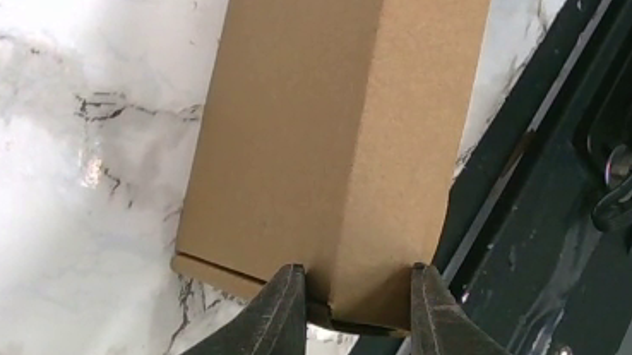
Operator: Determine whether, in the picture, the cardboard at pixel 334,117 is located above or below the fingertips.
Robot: Above.
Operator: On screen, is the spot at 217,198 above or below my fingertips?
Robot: Above.
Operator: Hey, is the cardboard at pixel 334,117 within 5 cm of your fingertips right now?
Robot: Yes.
